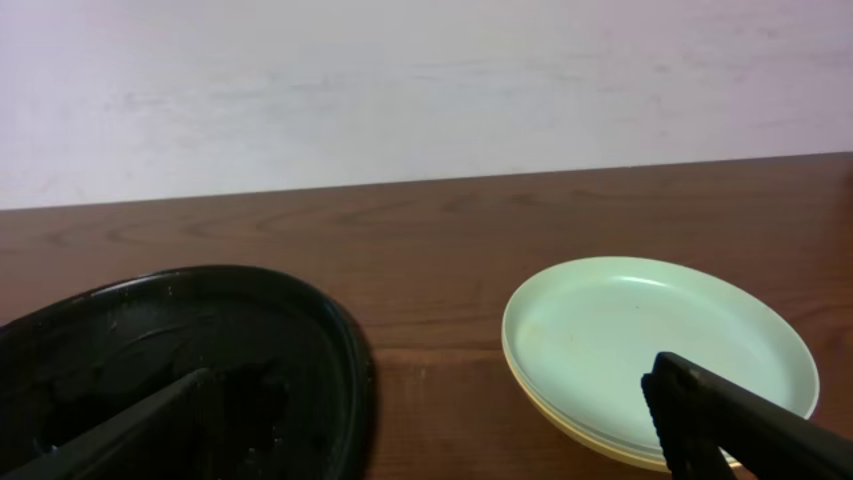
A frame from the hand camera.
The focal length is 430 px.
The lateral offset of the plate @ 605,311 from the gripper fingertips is 14.2cm to the right.
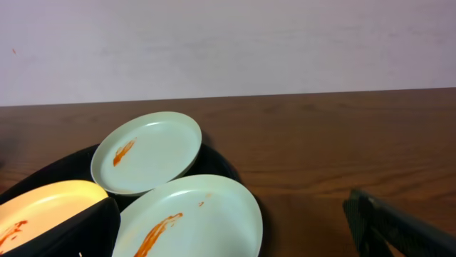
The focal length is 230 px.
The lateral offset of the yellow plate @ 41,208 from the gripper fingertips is 26.1cm to the left.
